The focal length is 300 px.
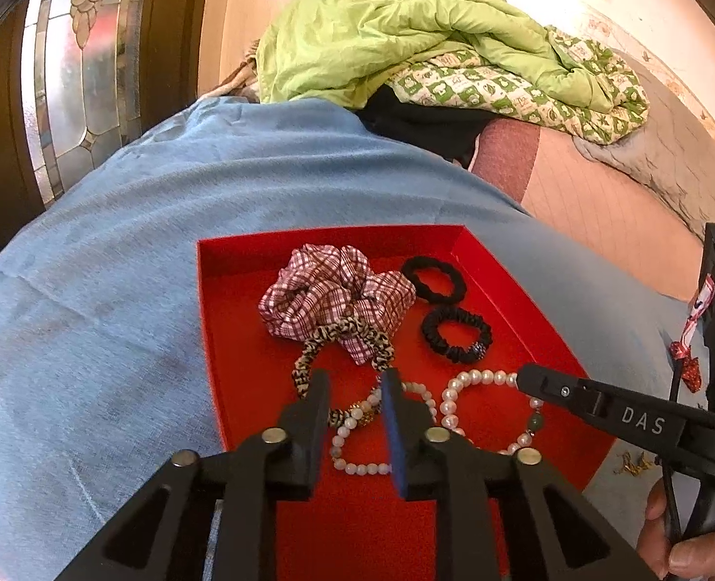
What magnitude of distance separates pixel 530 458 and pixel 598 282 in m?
0.461

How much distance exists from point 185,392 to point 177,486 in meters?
0.102

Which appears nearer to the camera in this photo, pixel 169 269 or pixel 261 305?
pixel 261 305

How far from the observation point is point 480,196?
44.0 centimetres

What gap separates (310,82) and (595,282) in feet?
1.899

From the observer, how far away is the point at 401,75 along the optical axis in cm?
47.0

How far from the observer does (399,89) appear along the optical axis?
47.5 cm

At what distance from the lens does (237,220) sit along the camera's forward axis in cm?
24.3

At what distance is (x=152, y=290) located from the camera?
17.7 cm

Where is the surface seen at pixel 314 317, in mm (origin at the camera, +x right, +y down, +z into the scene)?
(-24, 15, 164)

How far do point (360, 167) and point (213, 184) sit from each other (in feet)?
0.615

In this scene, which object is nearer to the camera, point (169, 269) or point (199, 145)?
point (169, 269)

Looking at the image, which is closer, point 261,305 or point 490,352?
point 261,305

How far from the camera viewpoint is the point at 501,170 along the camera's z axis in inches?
19.36

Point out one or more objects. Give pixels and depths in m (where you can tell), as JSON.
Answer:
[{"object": "leopard-print hair tie", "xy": [338, 334]}, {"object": "soft checked scrunchie", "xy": [329, 291], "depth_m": 0.174}, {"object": "red tray", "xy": [242, 355], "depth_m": 0.163}, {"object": "small pink bead bracelet", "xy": [358, 437]}]

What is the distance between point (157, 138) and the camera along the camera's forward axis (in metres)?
0.359

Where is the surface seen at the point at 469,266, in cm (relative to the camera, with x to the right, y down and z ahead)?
(10.8, -2.4, 27.5)

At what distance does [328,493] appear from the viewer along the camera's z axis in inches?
4.78
